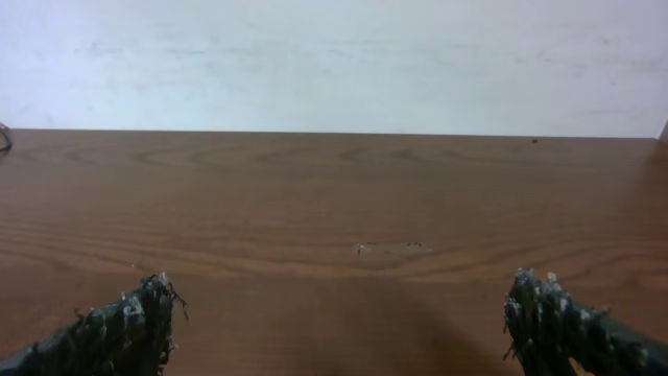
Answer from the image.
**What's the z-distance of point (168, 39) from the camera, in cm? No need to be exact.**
Approx. 55 centimetres

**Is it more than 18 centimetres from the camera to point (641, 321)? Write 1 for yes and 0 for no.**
1

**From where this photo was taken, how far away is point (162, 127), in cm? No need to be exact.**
Approx. 63 centimetres

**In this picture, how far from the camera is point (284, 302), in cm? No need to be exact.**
Approx. 30 centimetres

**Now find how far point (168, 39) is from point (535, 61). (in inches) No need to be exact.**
Approx. 24 inches

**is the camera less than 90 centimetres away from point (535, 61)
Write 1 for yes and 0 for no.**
1

